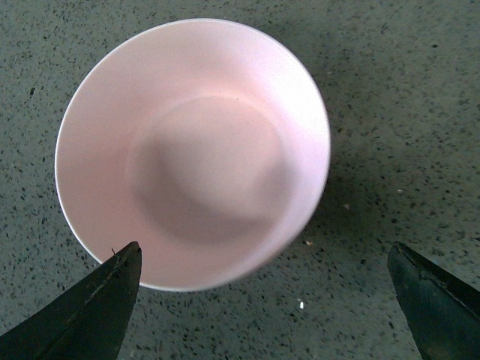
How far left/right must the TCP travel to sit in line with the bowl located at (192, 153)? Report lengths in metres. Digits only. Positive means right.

-0.035

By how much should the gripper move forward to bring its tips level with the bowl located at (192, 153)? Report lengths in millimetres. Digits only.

78

